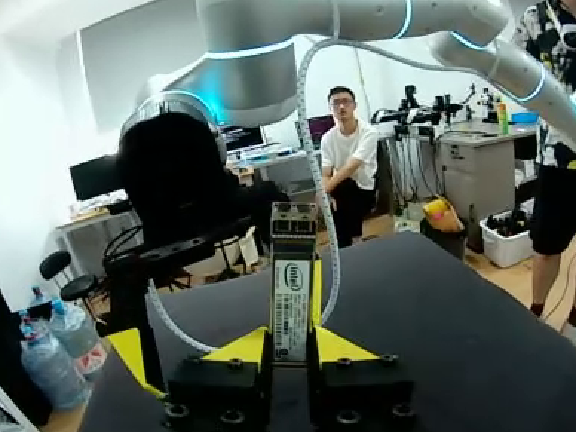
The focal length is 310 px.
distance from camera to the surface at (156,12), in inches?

93.8 inches from the camera.

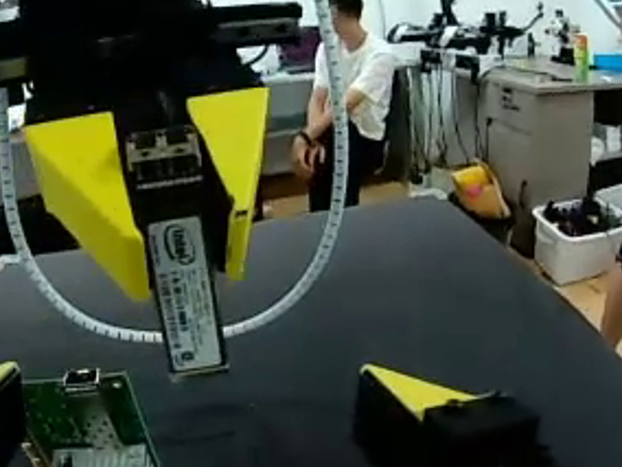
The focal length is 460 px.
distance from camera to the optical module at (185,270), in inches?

4.7 inches from the camera.

